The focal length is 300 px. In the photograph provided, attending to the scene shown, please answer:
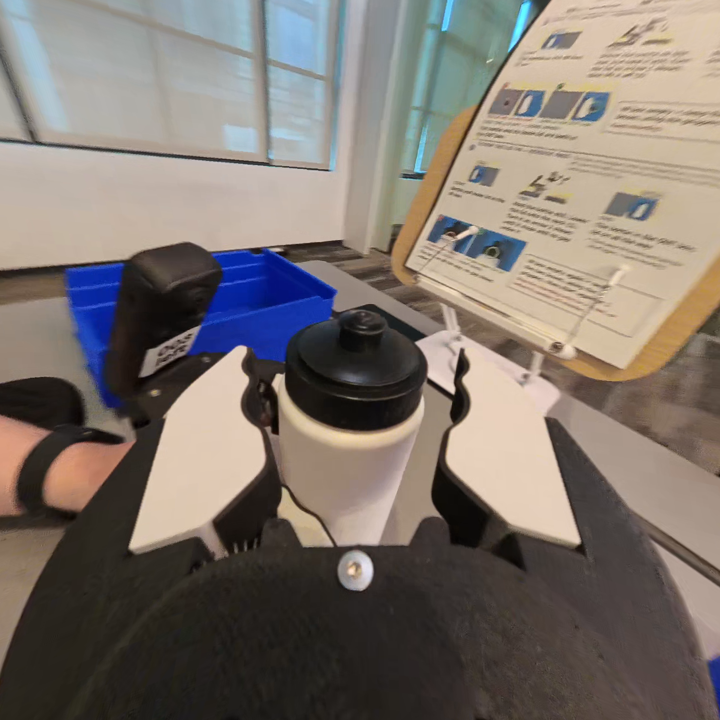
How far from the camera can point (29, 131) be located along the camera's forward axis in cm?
179.0

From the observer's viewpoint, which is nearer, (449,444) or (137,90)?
(449,444)

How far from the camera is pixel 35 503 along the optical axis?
21.8cm

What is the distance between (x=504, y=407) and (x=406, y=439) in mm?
53

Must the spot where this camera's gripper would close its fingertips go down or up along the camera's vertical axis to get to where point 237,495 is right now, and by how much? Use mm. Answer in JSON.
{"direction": "down", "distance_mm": 36}

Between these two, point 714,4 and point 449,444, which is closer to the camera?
point 449,444

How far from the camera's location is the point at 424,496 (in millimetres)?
308

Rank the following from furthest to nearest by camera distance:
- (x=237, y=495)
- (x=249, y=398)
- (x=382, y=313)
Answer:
1. (x=382, y=313)
2. (x=249, y=398)
3. (x=237, y=495)

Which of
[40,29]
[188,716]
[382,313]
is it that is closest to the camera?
[188,716]

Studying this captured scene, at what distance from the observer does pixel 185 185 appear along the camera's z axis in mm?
2372

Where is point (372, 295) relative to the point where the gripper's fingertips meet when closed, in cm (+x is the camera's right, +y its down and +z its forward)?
(3.0, -14.4, 55.4)

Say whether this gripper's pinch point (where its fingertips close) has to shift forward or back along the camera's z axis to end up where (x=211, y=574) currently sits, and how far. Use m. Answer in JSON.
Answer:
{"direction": "back", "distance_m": 0.096}

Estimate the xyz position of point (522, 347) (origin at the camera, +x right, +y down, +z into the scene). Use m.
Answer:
(1.147, -0.089, 2.136)

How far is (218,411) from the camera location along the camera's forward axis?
0.089 m

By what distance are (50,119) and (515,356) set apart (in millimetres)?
3242

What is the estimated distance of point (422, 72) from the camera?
11.039 ft

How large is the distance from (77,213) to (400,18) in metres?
2.881

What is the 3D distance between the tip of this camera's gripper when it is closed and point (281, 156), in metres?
3.344

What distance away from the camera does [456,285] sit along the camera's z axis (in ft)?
1.276

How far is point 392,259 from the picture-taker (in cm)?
46.2

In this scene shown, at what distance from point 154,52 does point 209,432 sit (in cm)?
307.5

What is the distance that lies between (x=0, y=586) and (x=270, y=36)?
3.435 m

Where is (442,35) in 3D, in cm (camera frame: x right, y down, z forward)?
(90.2, -355.1, 330.8)

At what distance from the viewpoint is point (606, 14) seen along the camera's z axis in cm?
31.7

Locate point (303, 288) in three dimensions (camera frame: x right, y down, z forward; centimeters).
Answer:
(-9.2, -11.7, 49.4)

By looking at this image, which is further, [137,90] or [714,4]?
[137,90]

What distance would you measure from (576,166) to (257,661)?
43.3 cm
